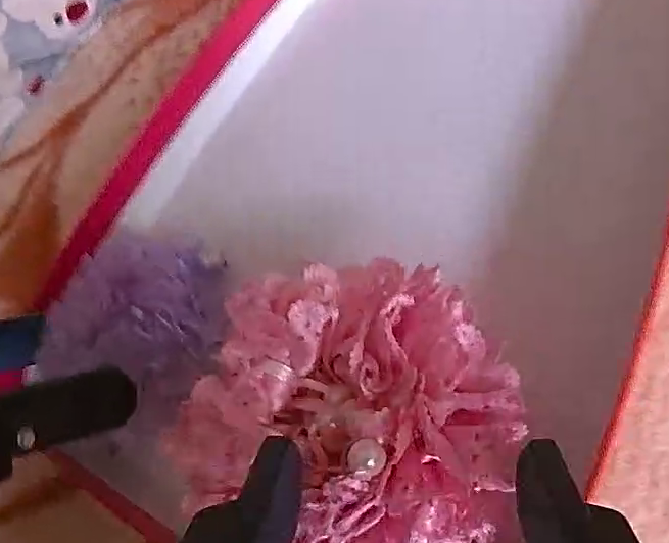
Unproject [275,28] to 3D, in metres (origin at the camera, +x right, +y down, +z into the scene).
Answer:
(-0.032, -0.122, 0.299)

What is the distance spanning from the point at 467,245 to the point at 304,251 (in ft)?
0.188

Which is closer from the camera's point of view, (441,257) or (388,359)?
(388,359)

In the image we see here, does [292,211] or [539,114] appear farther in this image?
[292,211]

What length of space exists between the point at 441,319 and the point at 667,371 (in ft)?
0.218

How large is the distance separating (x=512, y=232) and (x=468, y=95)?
0.065 metres

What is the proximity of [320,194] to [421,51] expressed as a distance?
0.077 metres

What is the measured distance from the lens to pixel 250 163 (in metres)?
0.256

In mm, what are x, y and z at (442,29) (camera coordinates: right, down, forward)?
(44, -103, 249)

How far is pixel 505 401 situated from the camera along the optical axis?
0.434 feet

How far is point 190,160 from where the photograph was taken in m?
0.274

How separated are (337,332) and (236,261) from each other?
89mm

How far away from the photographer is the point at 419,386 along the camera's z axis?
0.436 feet

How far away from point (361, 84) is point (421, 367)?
154mm

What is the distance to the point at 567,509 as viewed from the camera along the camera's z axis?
0.289 ft

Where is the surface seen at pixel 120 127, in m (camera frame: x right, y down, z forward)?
(-0.119, -0.079, 0.326)

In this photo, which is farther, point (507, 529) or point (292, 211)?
point (292, 211)

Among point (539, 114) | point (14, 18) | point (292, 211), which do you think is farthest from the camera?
point (14, 18)

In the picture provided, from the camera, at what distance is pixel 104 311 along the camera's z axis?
0.205 metres

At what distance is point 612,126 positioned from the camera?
0.187 metres

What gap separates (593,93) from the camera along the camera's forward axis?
19.7 centimetres

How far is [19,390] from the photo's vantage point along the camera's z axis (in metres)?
0.145

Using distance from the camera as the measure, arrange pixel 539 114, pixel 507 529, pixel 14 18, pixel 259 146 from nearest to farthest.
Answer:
pixel 507 529 → pixel 539 114 → pixel 259 146 → pixel 14 18
